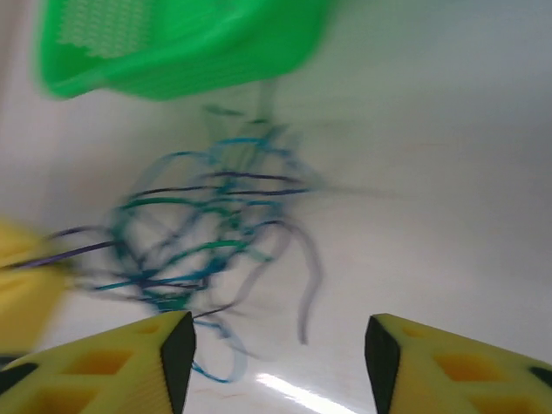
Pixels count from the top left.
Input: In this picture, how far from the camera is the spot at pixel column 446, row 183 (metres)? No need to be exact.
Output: Around 0.19 metres.
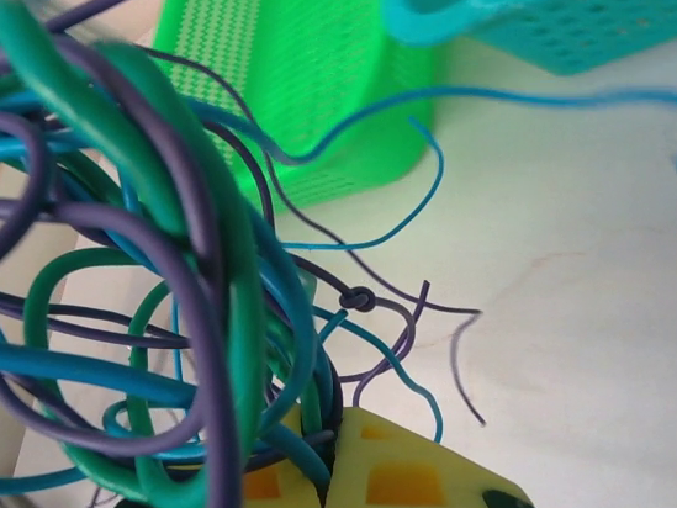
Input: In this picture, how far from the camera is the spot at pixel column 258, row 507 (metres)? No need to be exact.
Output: Around 0.06 metres.
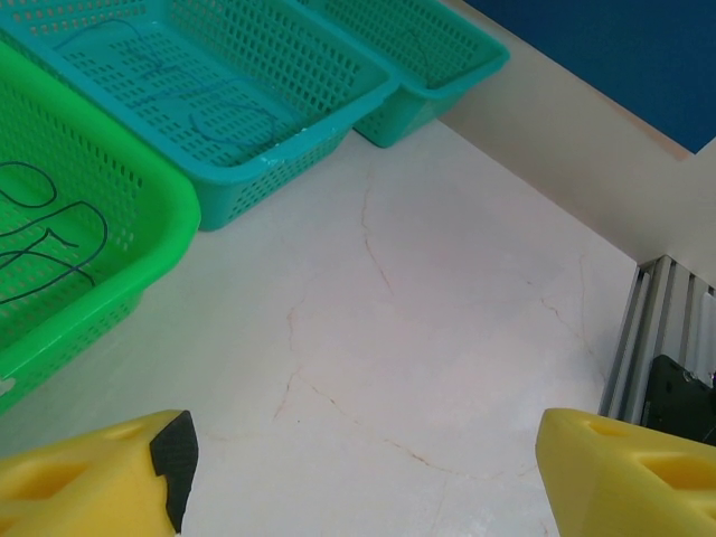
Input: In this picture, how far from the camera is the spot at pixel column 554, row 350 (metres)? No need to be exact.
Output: Around 0.43 metres.
